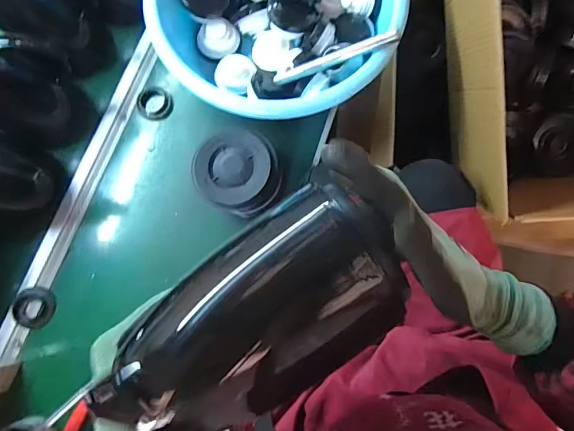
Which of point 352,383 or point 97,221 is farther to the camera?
point 97,221

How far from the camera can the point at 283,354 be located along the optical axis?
31.8 centimetres

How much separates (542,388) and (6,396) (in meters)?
0.713

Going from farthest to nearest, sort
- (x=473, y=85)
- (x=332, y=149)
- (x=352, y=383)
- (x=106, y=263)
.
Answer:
(x=106, y=263) → (x=473, y=85) → (x=352, y=383) → (x=332, y=149)

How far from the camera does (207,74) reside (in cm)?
72.6

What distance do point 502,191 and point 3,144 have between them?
75.0 cm

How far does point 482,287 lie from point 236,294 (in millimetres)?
176

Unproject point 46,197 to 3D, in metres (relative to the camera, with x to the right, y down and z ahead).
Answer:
(-0.387, -0.034, 0.694)

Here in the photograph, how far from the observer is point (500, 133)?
53.1 centimetres

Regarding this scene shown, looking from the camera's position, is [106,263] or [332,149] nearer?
[332,149]

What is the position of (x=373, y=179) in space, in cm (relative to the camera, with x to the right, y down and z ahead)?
(6.2, -2.6, 27.8)

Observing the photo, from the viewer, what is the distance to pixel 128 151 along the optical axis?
716mm

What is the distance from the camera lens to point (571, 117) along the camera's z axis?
73.3 centimetres

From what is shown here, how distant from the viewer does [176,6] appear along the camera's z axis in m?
0.638

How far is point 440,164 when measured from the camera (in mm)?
605

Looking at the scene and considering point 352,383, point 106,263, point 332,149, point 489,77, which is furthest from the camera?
point 106,263

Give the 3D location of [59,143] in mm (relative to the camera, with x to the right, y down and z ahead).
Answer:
(-380, -125, 712)

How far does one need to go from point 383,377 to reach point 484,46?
18.17 inches

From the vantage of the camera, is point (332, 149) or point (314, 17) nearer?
point (332, 149)

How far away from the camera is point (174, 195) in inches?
27.56

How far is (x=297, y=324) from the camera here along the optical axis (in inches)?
12.42

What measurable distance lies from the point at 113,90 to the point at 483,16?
0.634 metres

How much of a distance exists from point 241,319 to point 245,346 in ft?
0.069
